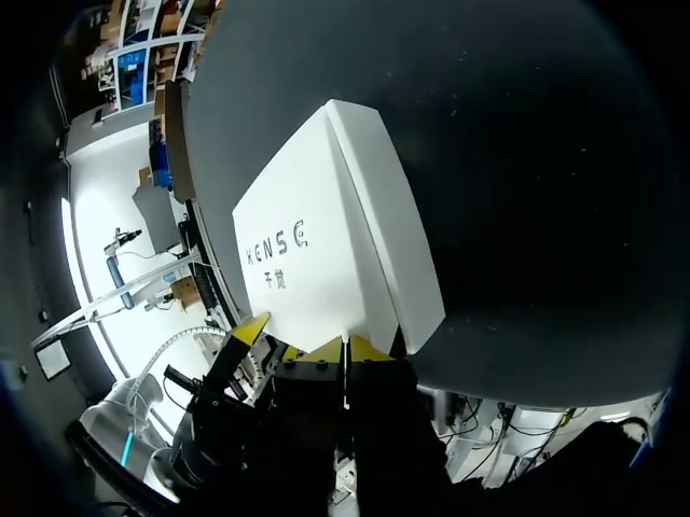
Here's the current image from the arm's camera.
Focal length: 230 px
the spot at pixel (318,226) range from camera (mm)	106
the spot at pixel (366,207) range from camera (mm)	94
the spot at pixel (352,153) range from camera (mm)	90
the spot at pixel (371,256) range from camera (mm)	97
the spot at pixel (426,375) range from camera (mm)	163
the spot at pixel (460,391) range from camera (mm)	141
